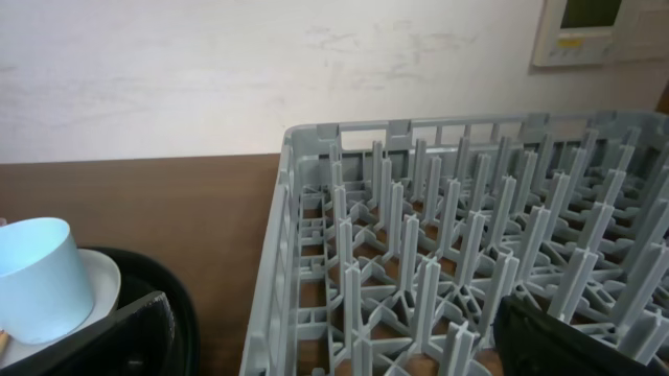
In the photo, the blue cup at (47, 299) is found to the left of the gripper.
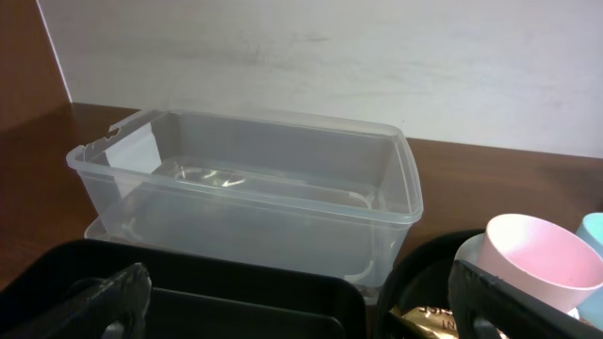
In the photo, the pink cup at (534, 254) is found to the right of the gripper.
